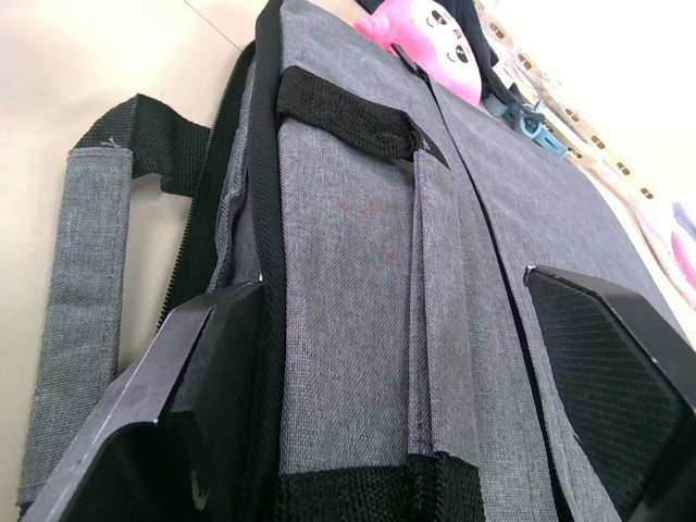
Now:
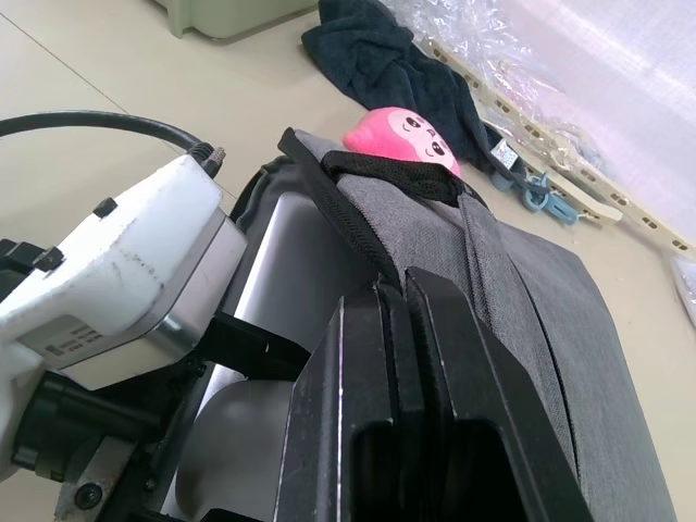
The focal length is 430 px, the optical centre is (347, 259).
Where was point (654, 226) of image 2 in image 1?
[626, 172]
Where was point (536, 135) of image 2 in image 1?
[528, 66]
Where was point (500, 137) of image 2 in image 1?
[498, 59]
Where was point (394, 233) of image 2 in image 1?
moved
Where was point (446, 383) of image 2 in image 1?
on the gripper
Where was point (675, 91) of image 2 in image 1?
[634, 58]
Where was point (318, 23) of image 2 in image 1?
out of view
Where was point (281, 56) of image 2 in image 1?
out of view
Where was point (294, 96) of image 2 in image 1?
out of view
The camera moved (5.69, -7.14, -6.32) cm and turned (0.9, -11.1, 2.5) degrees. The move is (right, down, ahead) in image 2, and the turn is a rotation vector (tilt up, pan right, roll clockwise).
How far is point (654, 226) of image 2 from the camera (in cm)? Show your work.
In image 1: (626, 172)
Lens distortion: small
Corrected for the turn = (626, 172) rotated by (-0.9, 11.1, -2.5) degrees = (757, 149)
Disparity in x = 757 - 654 = 103 px
Pixels from centre = 757 - 347 = 410 px
Depth = (focal length * move right - pixels from centre * move ahead) / disparity = (430 * 5.69 - 410 * (-6.32)) / 103 = (2446.7 - (-2591.2)) / 103 = 5037.9 / 103 = 48.9 cm
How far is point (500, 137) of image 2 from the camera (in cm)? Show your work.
In image 1: (498, 59)
Lens distortion: small
Corrected for the turn = (498, 59) rotated by (-0.9, 11.1, -2.5) degrees = (588, 40)
Disparity in y = 40 - 137 = -97 px
Pixels from centre = 40 - 259 = -219 px
Depth = (focal length * move down - pixels from centre * move ahead) / disparity = (430 * (-7.14) - (-219) * (-6.32)) / (-97) = (-3070.2 - 1384.08) / (-97) = -4454.28 / (-97) = 45.9 cm
